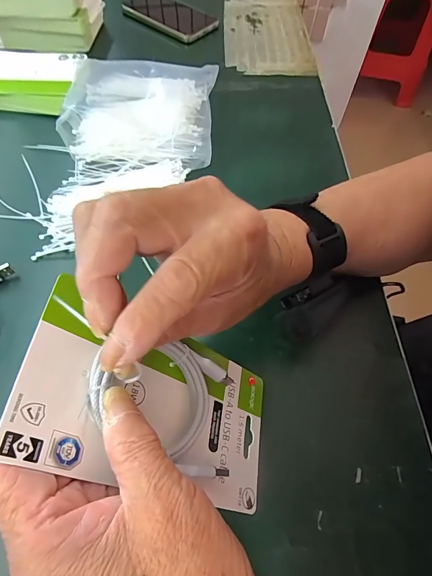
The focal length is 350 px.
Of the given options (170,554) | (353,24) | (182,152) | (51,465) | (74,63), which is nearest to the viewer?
(170,554)

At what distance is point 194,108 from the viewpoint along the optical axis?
1.496 feet

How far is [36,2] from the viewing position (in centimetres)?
47.5

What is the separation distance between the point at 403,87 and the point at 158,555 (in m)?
1.945

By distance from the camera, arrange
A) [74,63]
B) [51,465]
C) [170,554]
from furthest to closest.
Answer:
[74,63]
[51,465]
[170,554]

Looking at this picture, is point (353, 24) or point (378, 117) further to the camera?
point (378, 117)

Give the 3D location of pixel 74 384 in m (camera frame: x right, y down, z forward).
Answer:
(-0.073, 0.050, 0.171)

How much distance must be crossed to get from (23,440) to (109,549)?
0.059 m

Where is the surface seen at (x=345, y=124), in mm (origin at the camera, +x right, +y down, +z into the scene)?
(559, -698, 1637)

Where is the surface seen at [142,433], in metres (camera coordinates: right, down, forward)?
(-0.034, 0.067, 0.150)

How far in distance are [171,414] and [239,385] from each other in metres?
0.078

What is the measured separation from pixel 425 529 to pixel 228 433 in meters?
0.147

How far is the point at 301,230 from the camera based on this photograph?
0.821ft

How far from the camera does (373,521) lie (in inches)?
9.16

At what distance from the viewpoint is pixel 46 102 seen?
1.484ft

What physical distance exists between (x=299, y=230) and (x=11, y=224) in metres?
0.298

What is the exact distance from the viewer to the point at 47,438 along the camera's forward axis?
5.89 inches

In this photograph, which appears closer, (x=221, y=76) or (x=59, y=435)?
(x=59, y=435)

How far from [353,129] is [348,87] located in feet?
0.567

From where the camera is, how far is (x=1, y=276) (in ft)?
1.059

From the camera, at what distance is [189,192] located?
15.9cm

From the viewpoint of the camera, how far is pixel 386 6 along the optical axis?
52.56 inches
